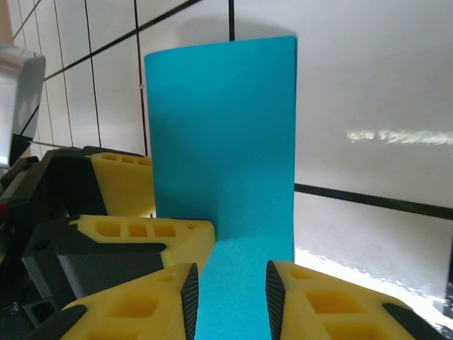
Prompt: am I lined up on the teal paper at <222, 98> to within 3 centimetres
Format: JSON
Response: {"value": false}

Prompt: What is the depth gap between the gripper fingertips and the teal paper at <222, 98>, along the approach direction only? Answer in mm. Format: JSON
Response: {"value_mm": 69}

